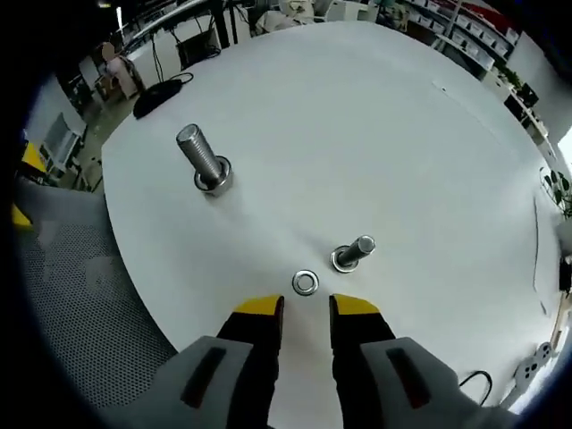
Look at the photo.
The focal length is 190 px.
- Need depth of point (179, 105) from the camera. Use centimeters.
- 22.4cm
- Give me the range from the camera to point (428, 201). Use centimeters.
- 15.5cm
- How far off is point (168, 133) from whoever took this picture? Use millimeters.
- 198mm
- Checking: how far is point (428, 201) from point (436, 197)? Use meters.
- 0.014m
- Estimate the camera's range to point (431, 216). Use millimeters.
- 150mm
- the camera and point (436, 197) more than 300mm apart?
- No
